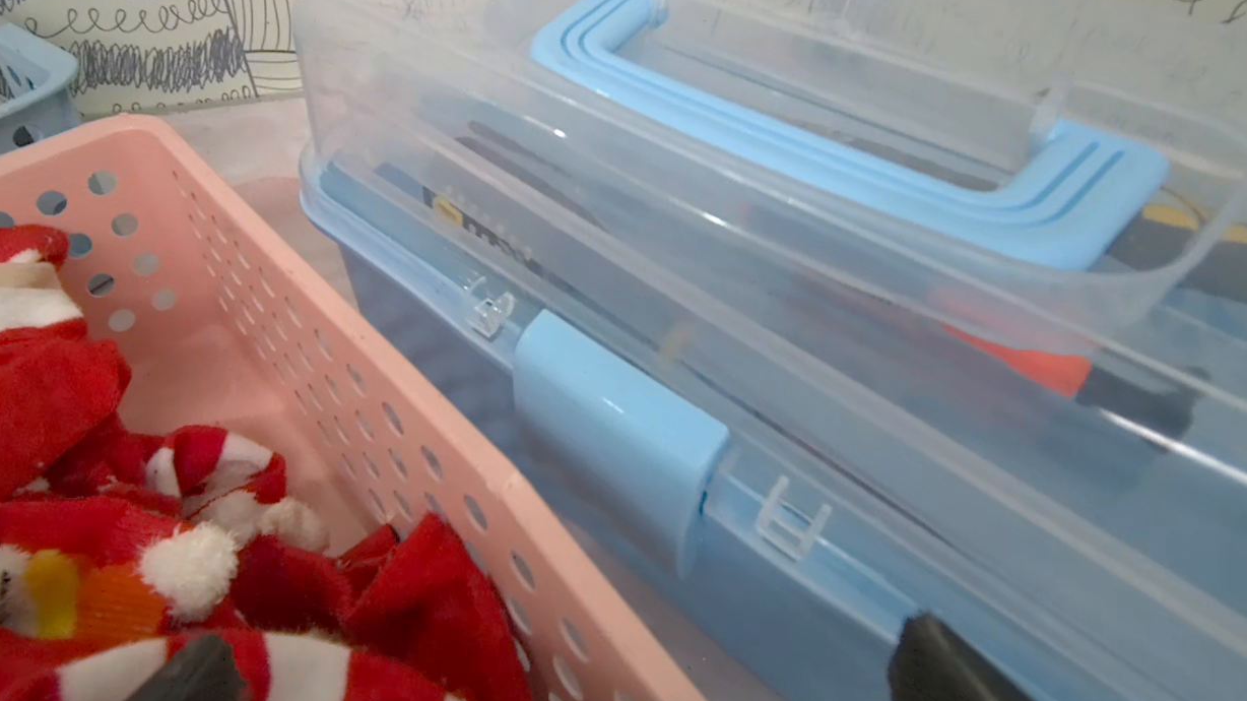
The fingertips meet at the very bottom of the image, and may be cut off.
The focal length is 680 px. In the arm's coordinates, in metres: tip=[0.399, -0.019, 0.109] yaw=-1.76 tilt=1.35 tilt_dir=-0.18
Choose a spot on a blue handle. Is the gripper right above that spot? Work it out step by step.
Blue handle: at (1075, 195)
Going straight down, the gripper lands at: (560, 694)
Gap right in the image ≈ 0.089 m
Gap up in the image ≈ 0.059 m
Image right, in the arm's axes = (cos(yaw), sin(yaw)) = (cos(-1.76), sin(-1.76)) = (-0.188, -0.982)
Image up, in the arm's axes = (-sin(yaw), cos(yaw)) = (0.982, -0.188)
Move = gap right * image right + gap up * image up = 0.089 * (-0.188, -0.982) + 0.059 * (0.982, -0.188) = (0.041, -0.098) m
New position = tip + move = (0.399, -0.019) + (0.041, -0.098) = (0.440, -0.117) m
Distance to move = sqrt(0.041^2 + (-0.098)^2) = 0.106 m
Lined up (within 0.02 m)? 0.106 >= 0.02, so no
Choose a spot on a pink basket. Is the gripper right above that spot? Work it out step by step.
Pink basket: at (222, 338)
Going straight down, the gripper lands at: (560, 694)
Gap right in the image ≈ -0.121 m
Gap up in the image ≈ 0.131 m
Image right, in the arm's axes = (cos(yaw), sin(yaw)) = (cos(-1.76), sin(-1.76)) = (-0.188, -0.982)
Image up, in the arm's axes = (-sin(yaw), cos(yaw)) = (0.982, -0.188)
Move = gap right * image right + gap up * image up = -0.121 * (-0.188, -0.982) + 0.131 * (0.982, -0.188) = (0.151, 0.094) m
New position = tip + move = (0.399, -0.019) + (0.151, 0.094) = (0.550, 0.075) m
Distance to move = sqrt(0.151^2 + 0.094^2) = 0.178 m
Lined up (within 0.02 m)? 0.178 >= 0.02, so no
